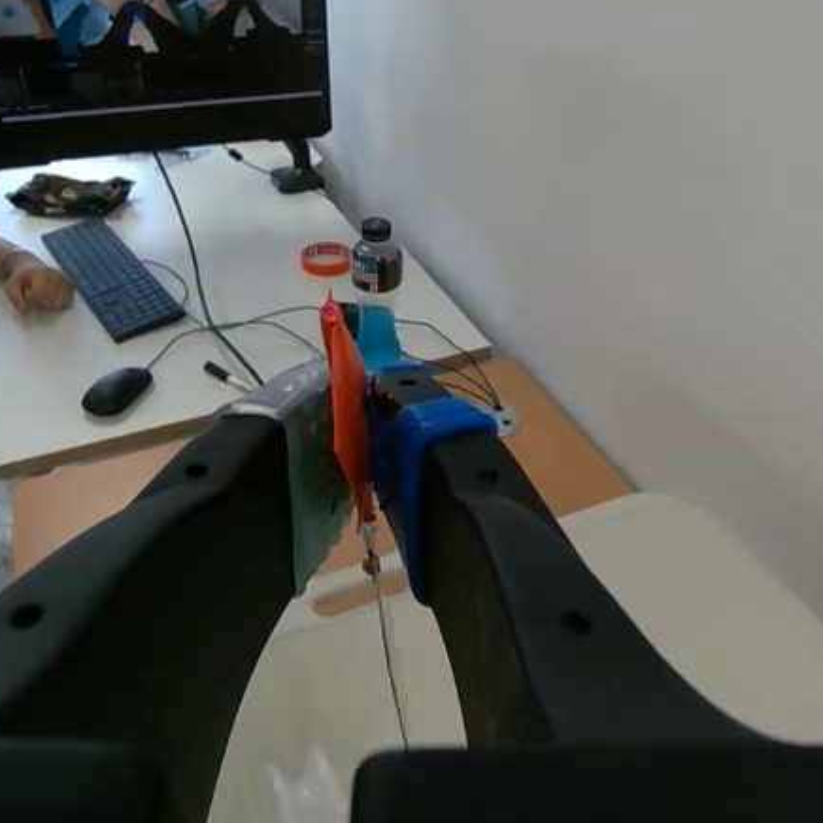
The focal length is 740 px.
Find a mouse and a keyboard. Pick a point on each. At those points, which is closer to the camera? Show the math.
Mouse: at (119, 386), depth: about 99.2 cm
Keyboard: at (129, 301), depth: about 117.1 cm
Compare the depths: 99.2 < 117.1
Answer: mouse
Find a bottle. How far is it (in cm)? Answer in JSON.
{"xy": [376, 263], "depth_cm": 97.3}
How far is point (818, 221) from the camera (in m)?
0.607
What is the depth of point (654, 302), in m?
0.815
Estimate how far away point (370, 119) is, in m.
1.409
